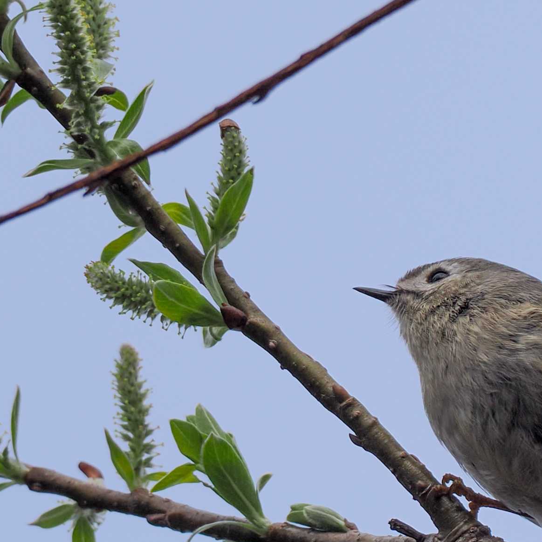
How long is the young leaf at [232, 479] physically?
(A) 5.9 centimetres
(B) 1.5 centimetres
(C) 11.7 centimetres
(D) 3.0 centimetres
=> B
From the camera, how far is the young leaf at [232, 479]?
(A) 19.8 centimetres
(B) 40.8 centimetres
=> A
